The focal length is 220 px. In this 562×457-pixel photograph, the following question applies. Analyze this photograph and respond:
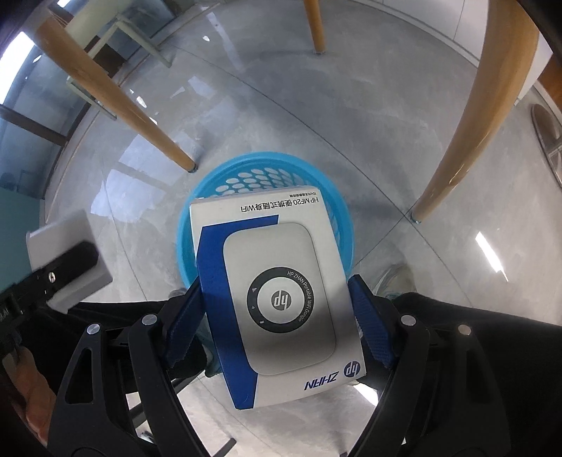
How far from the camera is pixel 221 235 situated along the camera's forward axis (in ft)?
0.354

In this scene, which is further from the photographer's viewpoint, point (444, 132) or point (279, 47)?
point (279, 47)

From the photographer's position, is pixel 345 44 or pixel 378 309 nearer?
pixel 378 309

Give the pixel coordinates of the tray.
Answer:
(66, 239)

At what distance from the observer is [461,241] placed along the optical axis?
41.4 centimetres

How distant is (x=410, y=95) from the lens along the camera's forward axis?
1.645 ft

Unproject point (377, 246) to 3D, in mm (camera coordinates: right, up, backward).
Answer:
(233, -54, -477)

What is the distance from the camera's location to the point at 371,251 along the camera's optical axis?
0.480 meters

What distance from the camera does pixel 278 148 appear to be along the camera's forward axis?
583 mm

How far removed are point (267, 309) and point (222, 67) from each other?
96.2 centimetres

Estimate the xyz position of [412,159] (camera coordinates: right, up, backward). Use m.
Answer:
(0.354, 0.170, -0.481)

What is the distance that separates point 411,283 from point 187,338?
1.549 ft

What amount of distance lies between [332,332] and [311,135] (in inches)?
21.85

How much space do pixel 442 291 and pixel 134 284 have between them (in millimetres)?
984

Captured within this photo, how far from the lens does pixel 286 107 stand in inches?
23.62

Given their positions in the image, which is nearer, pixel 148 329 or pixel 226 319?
pixel 148 329

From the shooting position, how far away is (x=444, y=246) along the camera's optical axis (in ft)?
1.401

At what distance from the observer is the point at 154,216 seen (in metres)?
0.669
